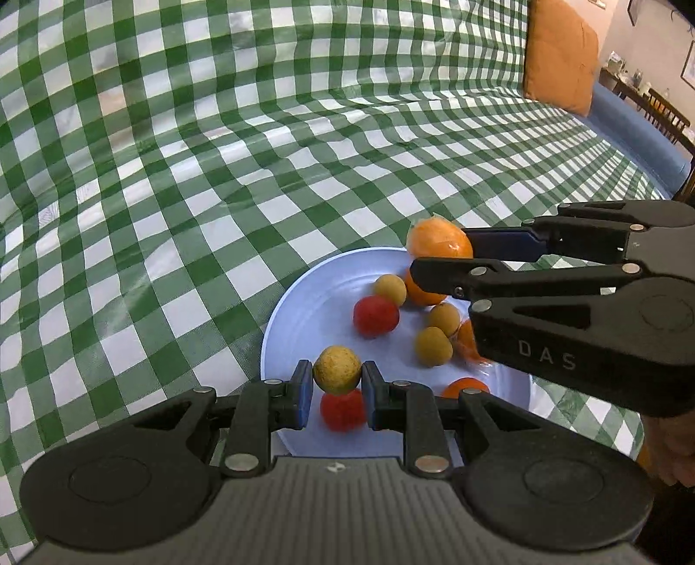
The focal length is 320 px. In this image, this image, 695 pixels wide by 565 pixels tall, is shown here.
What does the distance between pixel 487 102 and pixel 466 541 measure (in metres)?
0.75

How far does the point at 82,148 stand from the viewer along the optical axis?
26.9cm

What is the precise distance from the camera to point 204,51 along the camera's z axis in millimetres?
298

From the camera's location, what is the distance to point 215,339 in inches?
8.86

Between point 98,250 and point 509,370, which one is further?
point 98,250

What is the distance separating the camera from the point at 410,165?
372 mm

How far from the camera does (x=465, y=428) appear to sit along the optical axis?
0.08 meters

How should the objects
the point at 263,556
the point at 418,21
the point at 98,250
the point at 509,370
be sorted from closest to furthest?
the point at 263,556, the point at 509,370, the point at 98,250, the point at 418,21

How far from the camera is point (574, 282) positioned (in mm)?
87

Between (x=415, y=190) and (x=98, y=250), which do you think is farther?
(x=415, y=190)

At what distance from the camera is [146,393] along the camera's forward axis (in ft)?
0.64

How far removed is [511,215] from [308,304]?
288mm

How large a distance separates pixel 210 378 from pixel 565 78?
1.24 m

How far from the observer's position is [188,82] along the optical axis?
1.028 feet

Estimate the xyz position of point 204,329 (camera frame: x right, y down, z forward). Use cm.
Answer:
(-10.1, 3.0, 22.7)

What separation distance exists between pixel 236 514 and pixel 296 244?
248mm

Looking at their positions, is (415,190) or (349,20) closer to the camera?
(415,190)

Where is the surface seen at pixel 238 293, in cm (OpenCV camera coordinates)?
(-8.0, 0.3, 24.6)

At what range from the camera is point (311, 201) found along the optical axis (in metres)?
0.31

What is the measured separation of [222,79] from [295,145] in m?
0.15

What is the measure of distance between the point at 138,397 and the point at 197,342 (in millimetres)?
63

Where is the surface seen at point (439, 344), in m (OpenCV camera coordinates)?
(0.070, 0.038, 0.217)

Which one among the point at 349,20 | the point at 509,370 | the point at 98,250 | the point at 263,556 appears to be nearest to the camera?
the point at 263,556
